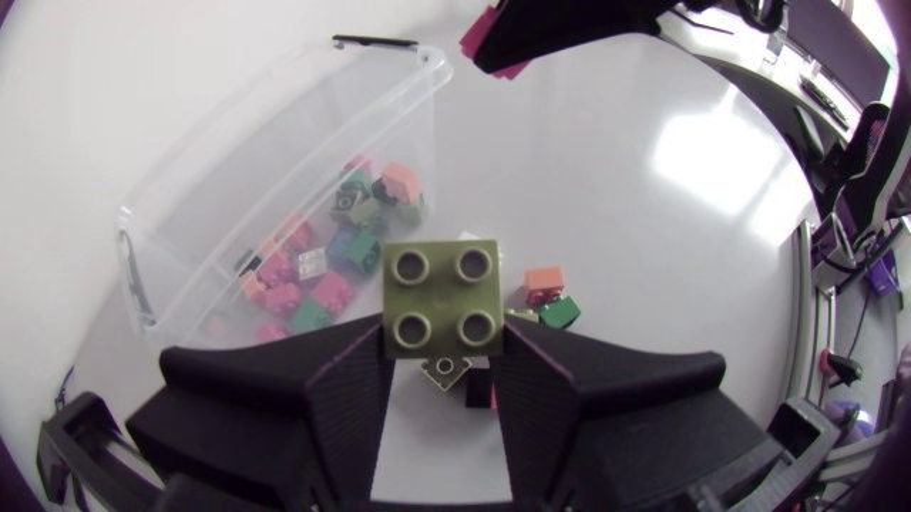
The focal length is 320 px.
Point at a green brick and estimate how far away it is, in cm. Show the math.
Location: (441, 275)
Endpoints: (383, 299), (500, 299)
Size in pixels = 500 - 383 = 117 px
Physical size: about 2.9 cm
Distance from the camera = focal length * physical size / size in pixels = 320 * 2.9 / 117 = 7.9 cm
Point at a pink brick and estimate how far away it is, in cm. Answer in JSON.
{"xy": [282, 297], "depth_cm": 20.6}
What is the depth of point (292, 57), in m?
0.27
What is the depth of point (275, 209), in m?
0.15
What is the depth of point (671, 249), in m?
0.29
